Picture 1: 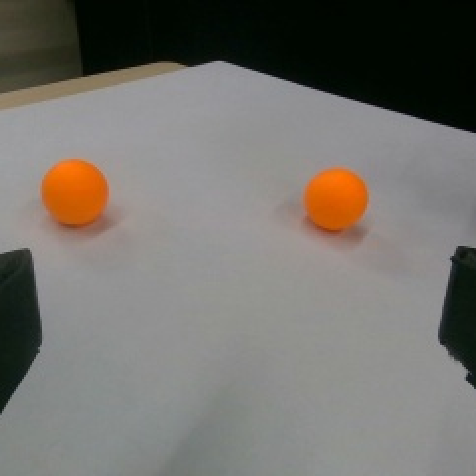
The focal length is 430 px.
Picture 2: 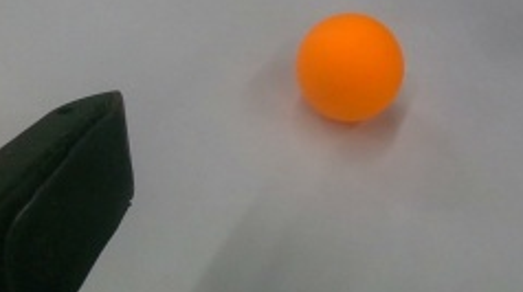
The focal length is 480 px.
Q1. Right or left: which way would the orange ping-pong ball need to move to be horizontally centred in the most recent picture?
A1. left

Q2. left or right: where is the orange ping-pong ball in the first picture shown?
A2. left

